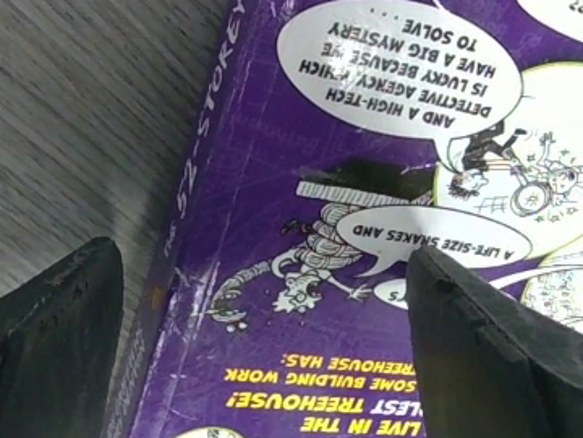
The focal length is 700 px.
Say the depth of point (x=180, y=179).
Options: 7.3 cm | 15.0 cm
15.0 cm

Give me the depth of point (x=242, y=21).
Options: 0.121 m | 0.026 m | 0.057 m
0.121 m

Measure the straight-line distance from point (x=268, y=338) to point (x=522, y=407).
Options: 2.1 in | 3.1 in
3.1 in

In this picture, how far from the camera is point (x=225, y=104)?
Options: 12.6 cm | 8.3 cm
12.6 cm

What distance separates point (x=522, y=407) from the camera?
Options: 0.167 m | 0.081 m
0.081 m

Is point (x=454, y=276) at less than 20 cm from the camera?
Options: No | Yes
Yes

